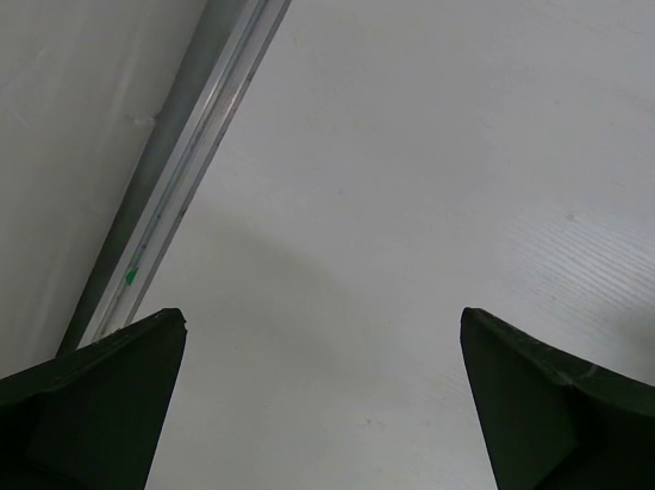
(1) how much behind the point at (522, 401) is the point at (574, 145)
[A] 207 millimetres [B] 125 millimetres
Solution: A
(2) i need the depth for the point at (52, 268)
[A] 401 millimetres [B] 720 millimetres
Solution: A
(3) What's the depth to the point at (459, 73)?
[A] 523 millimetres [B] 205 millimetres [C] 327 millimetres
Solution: C
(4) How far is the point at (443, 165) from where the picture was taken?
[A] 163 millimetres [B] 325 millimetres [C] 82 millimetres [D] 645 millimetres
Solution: B
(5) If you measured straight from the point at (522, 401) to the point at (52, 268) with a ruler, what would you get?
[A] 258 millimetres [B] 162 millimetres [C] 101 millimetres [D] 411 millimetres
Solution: D
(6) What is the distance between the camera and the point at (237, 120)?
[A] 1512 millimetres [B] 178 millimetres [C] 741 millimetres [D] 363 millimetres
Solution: D
